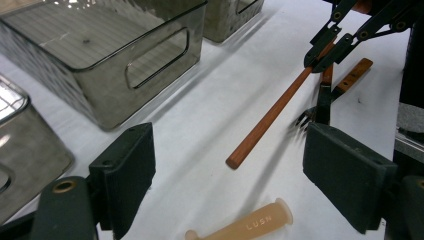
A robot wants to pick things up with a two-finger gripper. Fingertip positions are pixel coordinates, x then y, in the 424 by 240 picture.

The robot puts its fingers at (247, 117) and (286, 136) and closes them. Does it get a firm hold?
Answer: Yes

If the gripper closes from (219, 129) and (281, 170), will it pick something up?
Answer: Yes

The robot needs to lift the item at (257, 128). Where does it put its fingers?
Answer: [[253, 116], [283, 135]]

